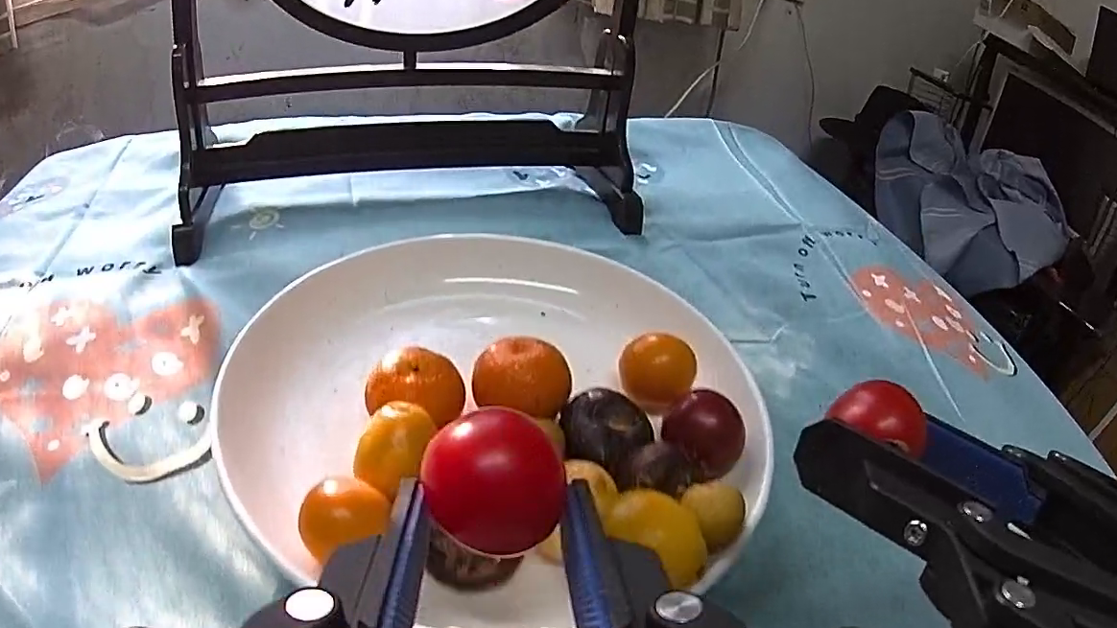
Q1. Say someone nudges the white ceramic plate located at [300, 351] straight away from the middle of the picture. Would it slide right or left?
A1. Left

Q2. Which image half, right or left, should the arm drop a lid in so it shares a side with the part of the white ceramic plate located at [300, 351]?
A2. Left

